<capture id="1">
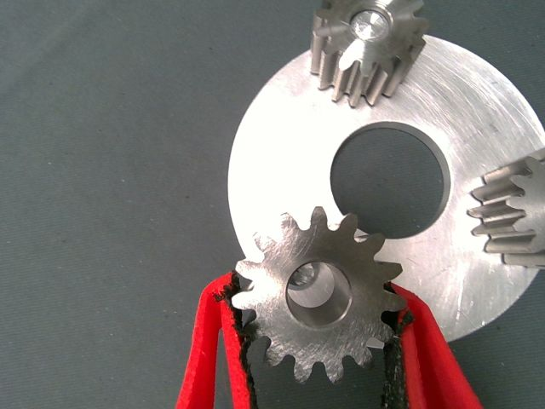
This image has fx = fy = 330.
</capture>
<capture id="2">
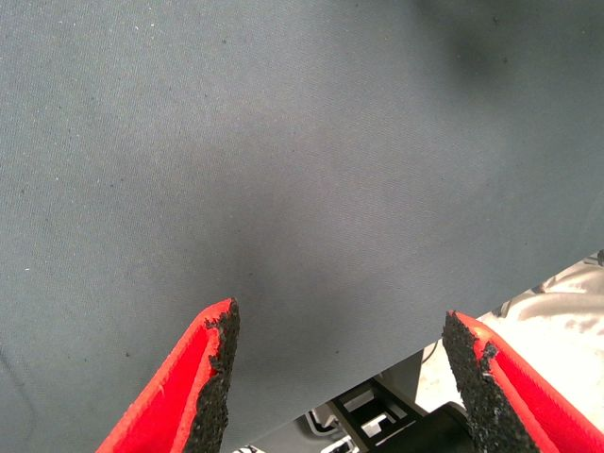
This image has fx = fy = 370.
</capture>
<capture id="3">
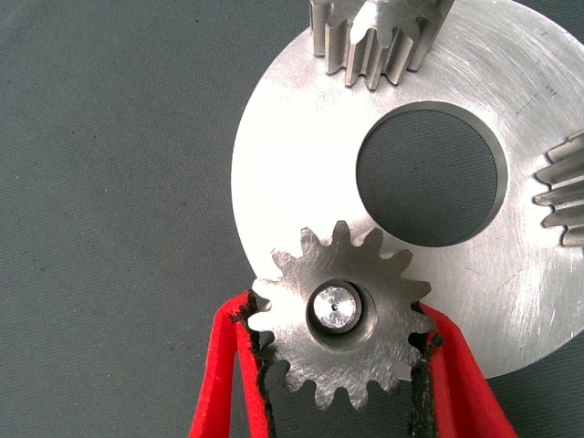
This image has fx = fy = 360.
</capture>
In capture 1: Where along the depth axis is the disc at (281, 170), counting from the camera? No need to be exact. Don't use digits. Fourteen centimetres.
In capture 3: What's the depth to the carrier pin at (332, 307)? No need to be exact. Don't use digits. Eight centimetres.
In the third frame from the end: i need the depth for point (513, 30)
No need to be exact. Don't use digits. Fifteen centimetres.
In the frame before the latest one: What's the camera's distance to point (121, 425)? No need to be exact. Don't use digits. Six centimetres.
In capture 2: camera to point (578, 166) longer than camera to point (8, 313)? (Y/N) Y.
